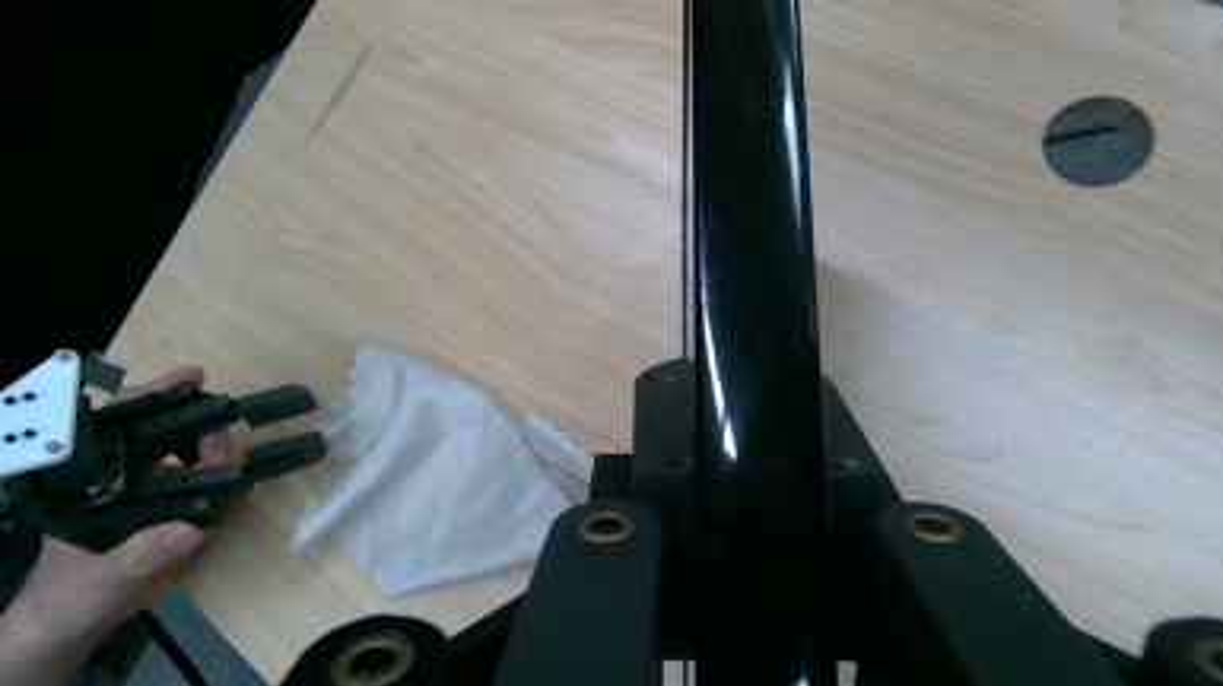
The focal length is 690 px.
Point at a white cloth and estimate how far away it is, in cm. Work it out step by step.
Position in the image: (436, 506)
Endpoints: (388, 588), (477, 388)
Apparent size = √((477 - 388)² + (588 - 388)²) = 219 px
True size ≈ 13.5 cm
Distance from the camera = focal length × true size / apparent size = 690 × 13.5 / 219 = 42.5 cm
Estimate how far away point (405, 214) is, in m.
0.474
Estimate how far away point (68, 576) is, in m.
0.377
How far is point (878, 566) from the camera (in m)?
0.072
